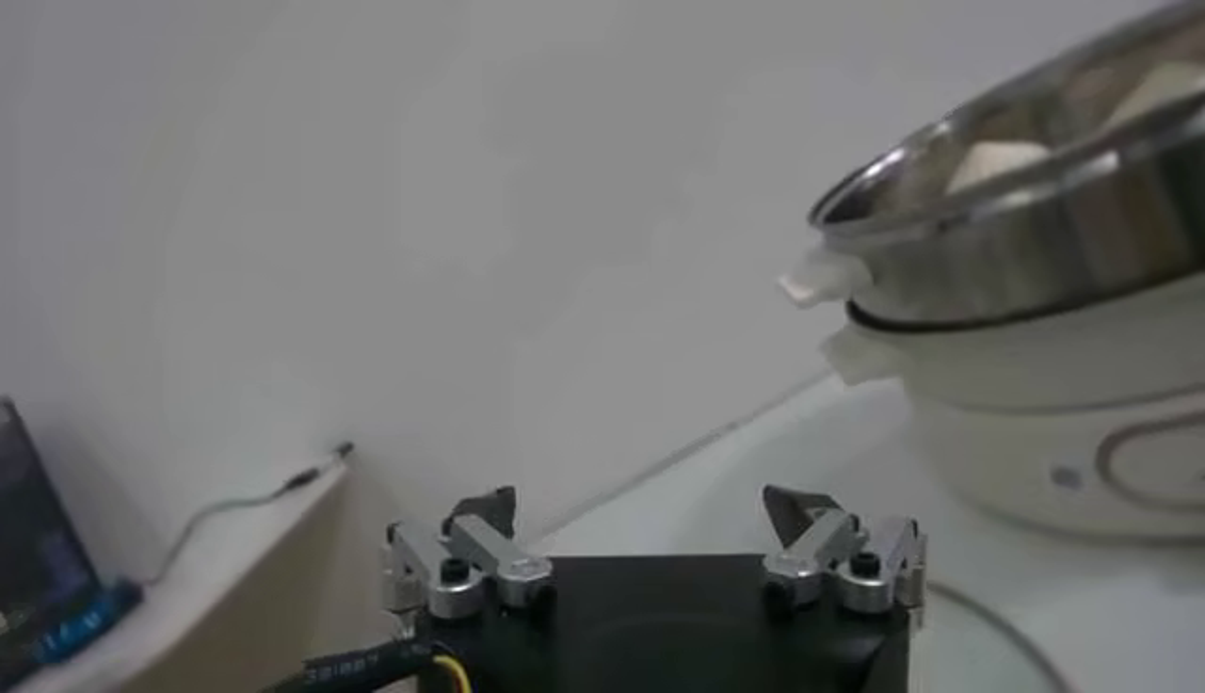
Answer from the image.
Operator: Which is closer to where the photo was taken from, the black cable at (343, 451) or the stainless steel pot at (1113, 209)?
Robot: The stainless steel pot.
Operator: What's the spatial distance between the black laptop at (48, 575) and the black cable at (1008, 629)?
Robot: 933 mm.
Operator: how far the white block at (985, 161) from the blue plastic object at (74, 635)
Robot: 783 mm.
